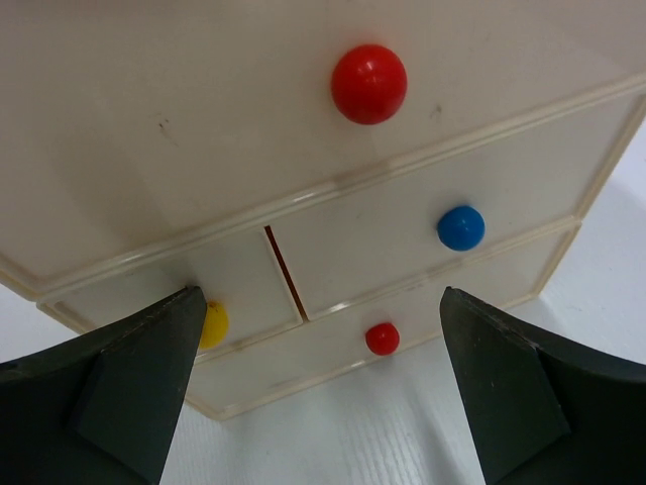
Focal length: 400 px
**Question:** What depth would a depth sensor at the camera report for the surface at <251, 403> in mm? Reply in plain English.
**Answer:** Maybe 242 mm.

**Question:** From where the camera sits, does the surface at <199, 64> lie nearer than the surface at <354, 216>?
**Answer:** yes

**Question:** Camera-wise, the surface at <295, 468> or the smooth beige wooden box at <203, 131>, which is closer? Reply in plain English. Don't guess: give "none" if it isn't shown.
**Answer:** I'd say the smooth beige wooden box at <203, 131>.

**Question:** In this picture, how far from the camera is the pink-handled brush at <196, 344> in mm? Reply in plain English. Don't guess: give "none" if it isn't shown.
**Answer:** none

